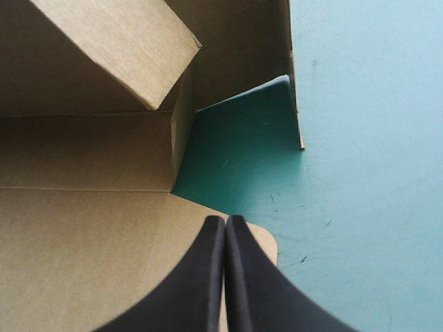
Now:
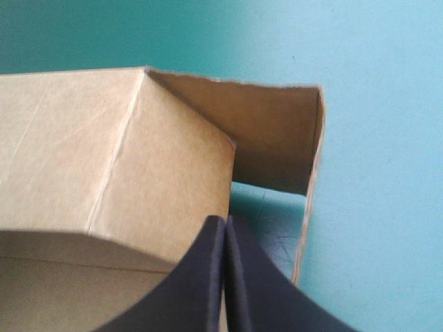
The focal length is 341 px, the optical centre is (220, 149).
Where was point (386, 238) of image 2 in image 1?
[393, 108]
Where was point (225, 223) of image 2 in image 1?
on the gripper
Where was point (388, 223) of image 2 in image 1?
[393, 96]
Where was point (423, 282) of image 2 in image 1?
[441, 138]
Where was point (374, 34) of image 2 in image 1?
out of view
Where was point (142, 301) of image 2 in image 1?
on the gripper
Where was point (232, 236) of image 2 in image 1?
on the gripper
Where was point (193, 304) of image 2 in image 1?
on the gripper
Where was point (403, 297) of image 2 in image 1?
[421, 153]
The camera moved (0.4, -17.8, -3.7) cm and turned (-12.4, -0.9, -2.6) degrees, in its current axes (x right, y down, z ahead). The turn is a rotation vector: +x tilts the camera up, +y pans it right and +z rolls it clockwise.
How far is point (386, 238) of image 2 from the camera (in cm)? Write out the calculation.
Match in image 1: (393, 108)
Lens distortion: small
With the camera's turn undone = (393, 108) rotated by (12.4, 0.9, 2.6) degrees = (412, 38)
Shift in y = 38 - 238 = -200 px
Pixels from centre = 38 - 149 = -111 px
Depth = (focal length * move down - pixels from centre * move ahead) / shift = (341 * (-17.8) - (-111) * (-3.7)) / (-200) = (-6069.8 - 410.7) / (-200) = -6480.5 / (-200) = 32.4 cm
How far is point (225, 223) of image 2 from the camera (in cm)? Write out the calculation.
Match in image 1: it moves with the camera, so can't triangulate
Estimated depth ~ 11.1 cm
